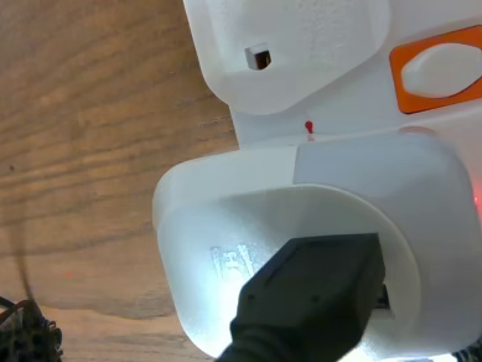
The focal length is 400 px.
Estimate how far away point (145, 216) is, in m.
0.165
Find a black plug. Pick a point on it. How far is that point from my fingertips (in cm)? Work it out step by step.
Where the fingertips would meet: pixel (232, 321), depth ≈ 9.5 cm
Black plug: pixel (312, 291), depth ≈ 5.1 cm
Ahead = object depth − fingertip depth = 5.1 − 9.5 = -4.4 cm
Right of the fingertips ≈ 1.0 cm
Down from the fingertips ≈ -2.0 cm
Distance = √(ahead² + right² + down²) = √((-4.4)² + 1.0² + (-2.0)²) = 4.9 cm
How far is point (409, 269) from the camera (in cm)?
6.7
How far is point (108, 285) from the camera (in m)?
0.184
